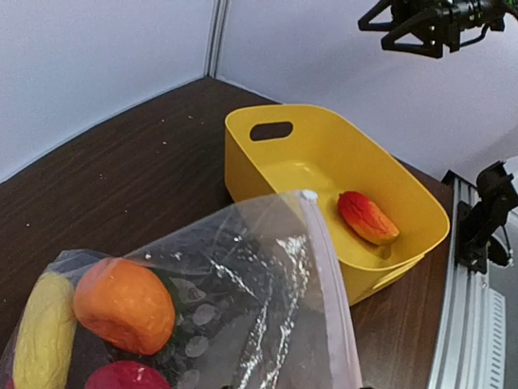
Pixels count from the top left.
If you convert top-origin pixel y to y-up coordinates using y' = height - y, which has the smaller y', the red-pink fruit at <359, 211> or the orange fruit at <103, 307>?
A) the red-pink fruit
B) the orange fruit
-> B
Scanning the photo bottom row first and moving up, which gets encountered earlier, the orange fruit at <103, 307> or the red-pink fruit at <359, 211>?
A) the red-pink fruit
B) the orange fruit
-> B
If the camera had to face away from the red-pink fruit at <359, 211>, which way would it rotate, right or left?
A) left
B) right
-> A
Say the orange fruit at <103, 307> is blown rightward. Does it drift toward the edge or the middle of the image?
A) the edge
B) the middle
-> B
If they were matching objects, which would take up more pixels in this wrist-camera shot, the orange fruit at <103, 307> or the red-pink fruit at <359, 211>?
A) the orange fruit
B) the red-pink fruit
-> A
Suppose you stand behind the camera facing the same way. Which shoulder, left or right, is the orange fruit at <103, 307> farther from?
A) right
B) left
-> A
